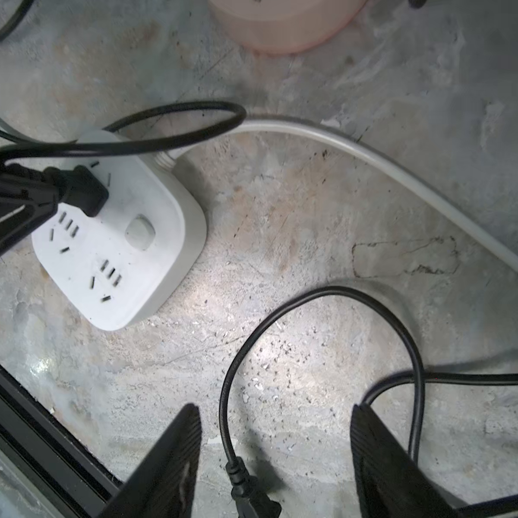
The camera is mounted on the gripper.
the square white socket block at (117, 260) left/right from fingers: 9.3 cm to the left.
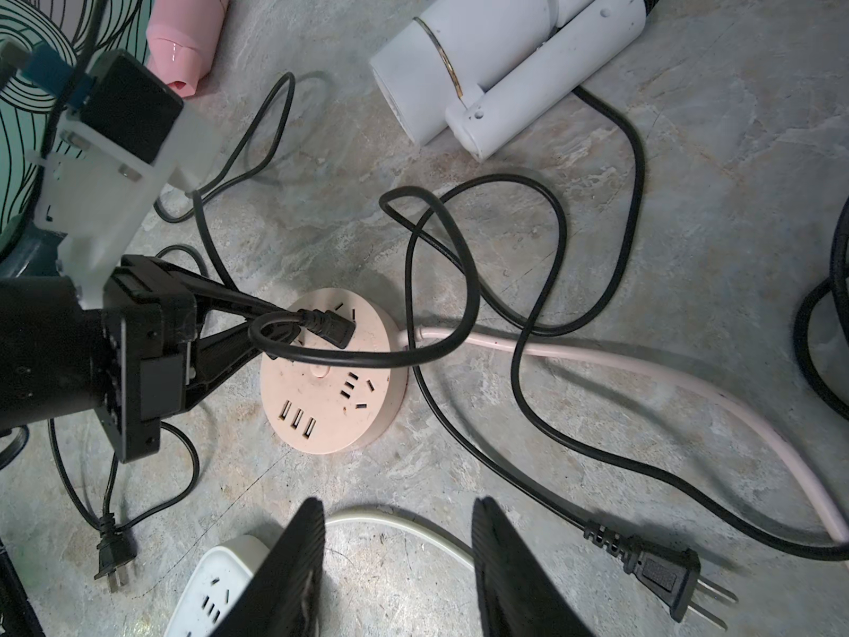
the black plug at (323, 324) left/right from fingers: 4.5 cm to the left.
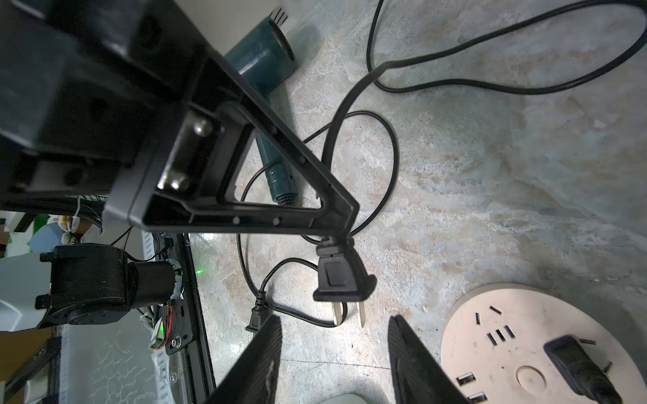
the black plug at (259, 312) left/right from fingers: 8.6 cm to the left.
